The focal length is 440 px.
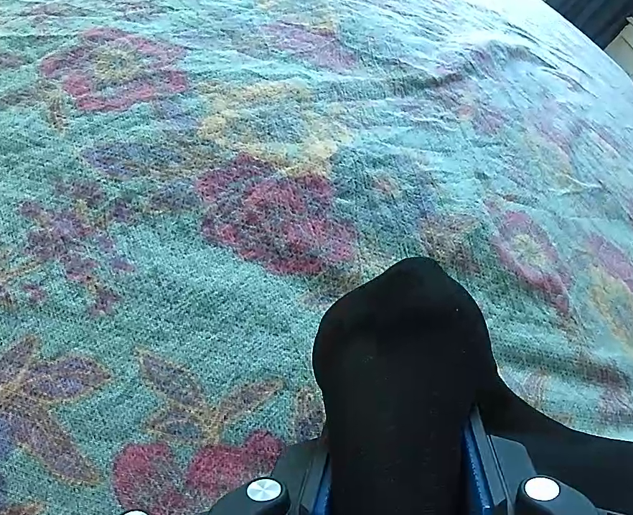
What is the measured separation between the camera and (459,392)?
0.324 ft

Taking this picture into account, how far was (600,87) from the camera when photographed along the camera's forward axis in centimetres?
67.4

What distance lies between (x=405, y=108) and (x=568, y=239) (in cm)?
14.5

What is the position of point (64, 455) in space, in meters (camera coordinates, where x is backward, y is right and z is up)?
(-0.097, -0.071, -0.050)

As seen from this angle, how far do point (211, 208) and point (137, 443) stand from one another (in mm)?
89

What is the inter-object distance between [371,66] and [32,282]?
0.248 metres

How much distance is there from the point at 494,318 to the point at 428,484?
0.129m

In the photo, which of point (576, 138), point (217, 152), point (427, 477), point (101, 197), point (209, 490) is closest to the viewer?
point (427, 477)

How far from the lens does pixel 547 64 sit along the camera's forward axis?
1.772 feet

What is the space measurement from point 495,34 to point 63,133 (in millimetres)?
533

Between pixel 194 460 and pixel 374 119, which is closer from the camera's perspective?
pixel 194 460

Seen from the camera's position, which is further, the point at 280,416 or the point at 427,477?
the point at 280,416

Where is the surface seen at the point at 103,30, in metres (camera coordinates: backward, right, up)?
(-0.193, -0.119, 0.121)

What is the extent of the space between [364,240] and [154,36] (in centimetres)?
16.0

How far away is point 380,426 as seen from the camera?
0.302 feet

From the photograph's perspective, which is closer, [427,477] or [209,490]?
[427,477]

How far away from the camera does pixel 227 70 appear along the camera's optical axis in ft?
0.704

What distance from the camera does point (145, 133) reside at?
6.67 inches

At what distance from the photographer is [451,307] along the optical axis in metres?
0.110

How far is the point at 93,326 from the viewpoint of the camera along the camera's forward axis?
0.395ft

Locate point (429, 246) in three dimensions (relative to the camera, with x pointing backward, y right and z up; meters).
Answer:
(-0.202, 0.053, 0.005)

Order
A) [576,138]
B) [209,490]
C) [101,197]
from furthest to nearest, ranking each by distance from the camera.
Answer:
[576,138], [101,197], [209,490]

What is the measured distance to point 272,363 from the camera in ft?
0.456
